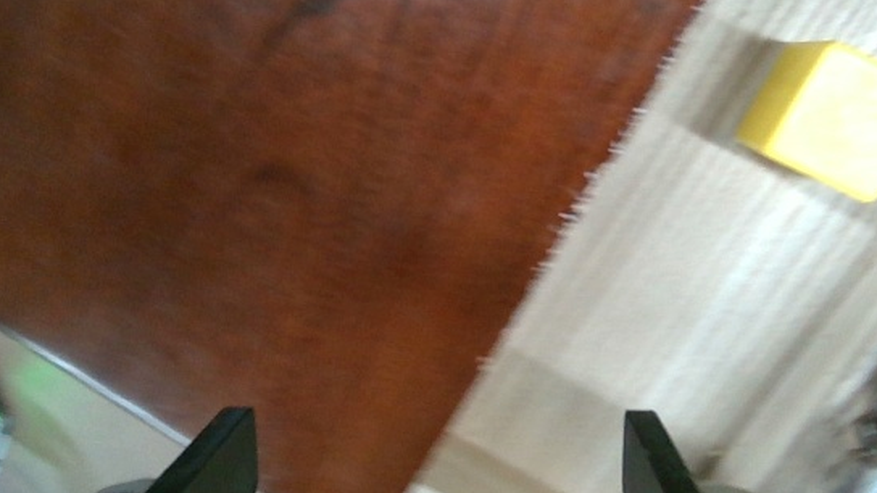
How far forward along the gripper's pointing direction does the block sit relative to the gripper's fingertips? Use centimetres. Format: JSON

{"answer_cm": 8.4}

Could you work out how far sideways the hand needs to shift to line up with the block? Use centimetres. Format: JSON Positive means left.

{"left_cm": -14.9}

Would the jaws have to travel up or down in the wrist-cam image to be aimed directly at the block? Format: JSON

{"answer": "up"}

